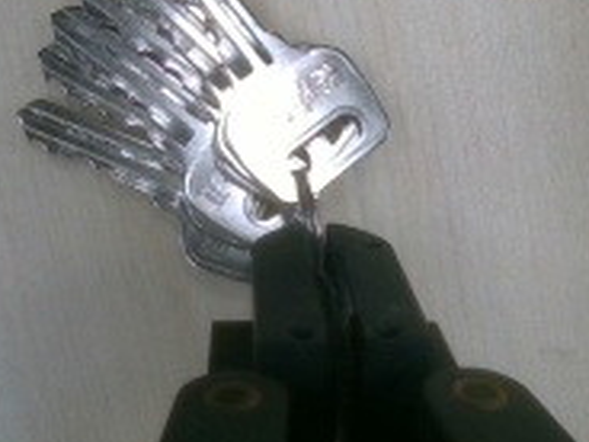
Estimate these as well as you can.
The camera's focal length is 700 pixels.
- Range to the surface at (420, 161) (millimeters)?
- Somewhere near 121 mm.
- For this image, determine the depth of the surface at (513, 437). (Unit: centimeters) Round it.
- The camera is 6 cm from the surface at (513, 437).
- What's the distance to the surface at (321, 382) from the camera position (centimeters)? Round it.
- 8 cm.
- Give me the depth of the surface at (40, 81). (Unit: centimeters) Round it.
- Somewhere near 11 cm.
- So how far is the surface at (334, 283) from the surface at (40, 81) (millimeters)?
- 61 mm
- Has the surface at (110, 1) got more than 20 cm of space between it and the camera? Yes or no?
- no
